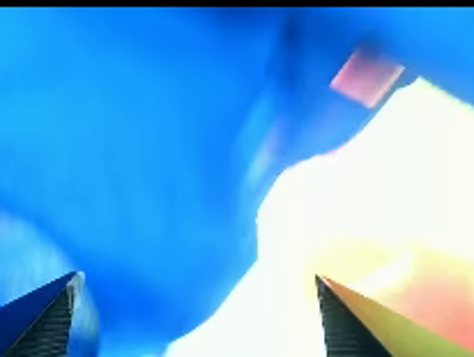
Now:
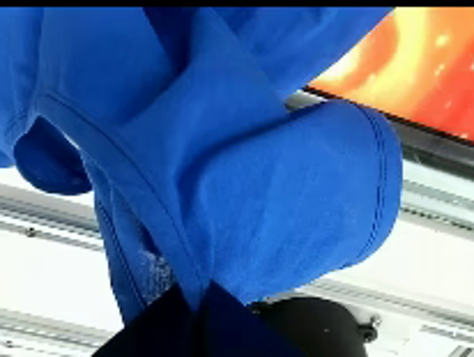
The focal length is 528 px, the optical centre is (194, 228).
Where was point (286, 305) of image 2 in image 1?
out of view
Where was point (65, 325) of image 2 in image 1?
out of view
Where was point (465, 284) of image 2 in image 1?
out of view
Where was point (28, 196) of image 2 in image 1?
out of view
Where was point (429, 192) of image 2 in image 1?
out of view
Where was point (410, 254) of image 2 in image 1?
out of view
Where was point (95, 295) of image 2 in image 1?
out of view
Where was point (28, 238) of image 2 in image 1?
out of view
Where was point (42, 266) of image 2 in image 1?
out of view
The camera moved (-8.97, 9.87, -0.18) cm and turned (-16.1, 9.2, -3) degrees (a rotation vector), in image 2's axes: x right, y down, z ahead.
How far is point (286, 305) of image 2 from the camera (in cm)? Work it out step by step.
Match in image 1: out of view, so can't triangulate
Estimated depth ~ 44.1 cm
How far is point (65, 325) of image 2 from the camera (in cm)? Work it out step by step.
Match in image 1: out of view, so can't triangulate
Estimated depth ~ 48.8 cm
